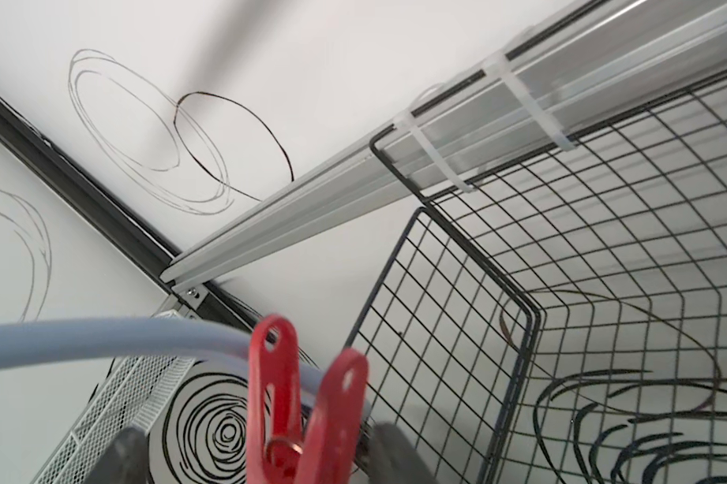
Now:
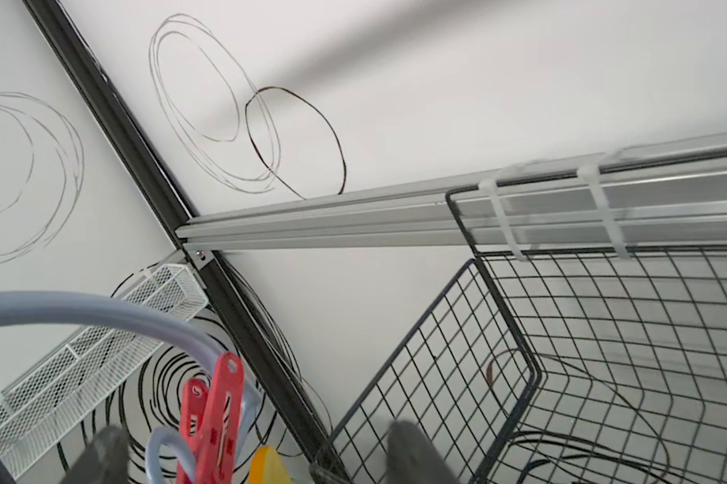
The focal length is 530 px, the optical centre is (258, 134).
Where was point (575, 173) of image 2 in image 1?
[482, 70]
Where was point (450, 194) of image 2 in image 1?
[374, 143]
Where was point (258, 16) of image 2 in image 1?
[144, 23]
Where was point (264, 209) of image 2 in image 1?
[231, 224]
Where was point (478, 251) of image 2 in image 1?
[425, 196]
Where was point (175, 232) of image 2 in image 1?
[161, 277]
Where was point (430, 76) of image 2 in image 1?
[320, 22]
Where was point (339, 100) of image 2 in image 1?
[251, 85]
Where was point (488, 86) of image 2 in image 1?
[377, 9]
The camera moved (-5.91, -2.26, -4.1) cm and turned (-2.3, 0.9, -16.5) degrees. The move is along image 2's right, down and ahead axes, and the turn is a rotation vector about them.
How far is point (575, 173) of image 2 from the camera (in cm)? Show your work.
In image 1: (482, 70)
Lens distortion: small
Corrected for the turn = (482, 70) rotated by (2.3, -0.9, 16.5) degrees = (485, 114)
Disparity in x = 485 - 575 = -90 px
Pixels from centre = 485 - 258 = 227 px
Depth = (focal length * move right - pixels from centre * move ahead) / disparity = (530 * (-5.91) - 227 * (-4.1)) / (-90) = (-3132.3 - (-930.7)) / (-90) = -2201.6 / (-90) = 24.5 cm
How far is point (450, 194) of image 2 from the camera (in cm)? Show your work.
In image 1: (374, 143)
Lens distortion: small
Corrected for the turn = (374, 143) rotated by (2.3, -0.9, 16.5) degrees = (361, 153)
Disparity in x = 361 - 450 = -89 px
Pixels from centre = 361 - 258 = 103 px
Depth = (focal length * move right - pixels from centre * move ahead) / disparity = (530 * (-5.91) - 103 * (-4.1)) / (-89) = (-3132.3 - (-422.3)) / (-89) = -2710 / (-89) = 30.4 cm
